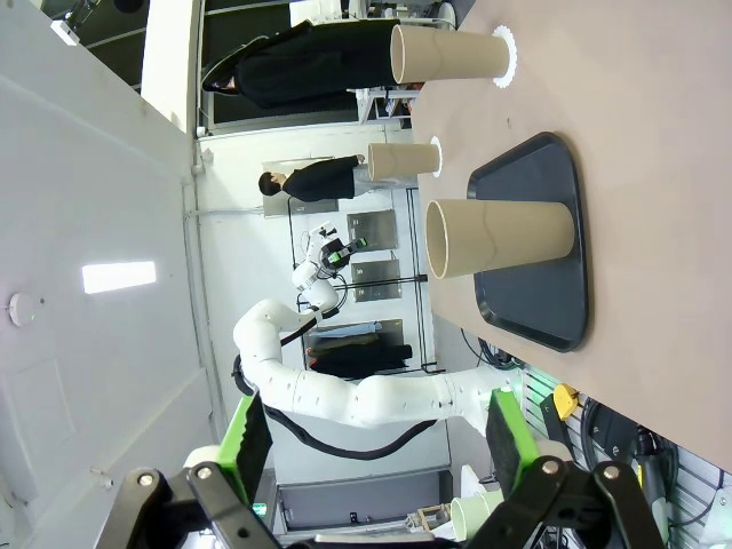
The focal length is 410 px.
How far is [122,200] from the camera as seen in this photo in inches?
111.02

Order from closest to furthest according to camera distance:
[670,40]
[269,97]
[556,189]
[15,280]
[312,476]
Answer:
[670,40], [556,189], [15,280], [269,97], [312,476]

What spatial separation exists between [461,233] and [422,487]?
15.820 ft

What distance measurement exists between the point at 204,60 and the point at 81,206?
122.49 inches

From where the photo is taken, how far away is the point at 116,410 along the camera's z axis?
243.8 centimetres

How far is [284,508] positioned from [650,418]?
4915 millimetres

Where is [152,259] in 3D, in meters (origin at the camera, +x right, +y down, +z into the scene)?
(-1.892, -0.217, 3.336)

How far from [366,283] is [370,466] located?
2079 mm

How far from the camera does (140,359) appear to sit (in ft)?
9.608

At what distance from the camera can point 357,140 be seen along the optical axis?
15.159 ft

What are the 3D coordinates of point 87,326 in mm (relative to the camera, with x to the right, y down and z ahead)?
(-1789, 273, 2235)

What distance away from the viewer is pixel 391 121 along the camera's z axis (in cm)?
464.4

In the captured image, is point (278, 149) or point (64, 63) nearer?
point (64, 63)

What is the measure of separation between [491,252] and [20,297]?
2.204 metres

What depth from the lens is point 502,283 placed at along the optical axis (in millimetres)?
648

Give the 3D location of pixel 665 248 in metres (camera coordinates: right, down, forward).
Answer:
(0.253, -0.030, 0.291)

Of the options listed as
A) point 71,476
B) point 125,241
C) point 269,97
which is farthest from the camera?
point 125,241

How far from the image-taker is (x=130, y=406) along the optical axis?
2.656 meters

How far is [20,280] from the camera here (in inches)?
62.83

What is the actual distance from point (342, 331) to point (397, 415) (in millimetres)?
3360

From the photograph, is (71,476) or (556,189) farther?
(71,476)

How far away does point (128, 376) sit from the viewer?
270.8cm

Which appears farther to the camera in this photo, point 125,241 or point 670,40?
point 125,241
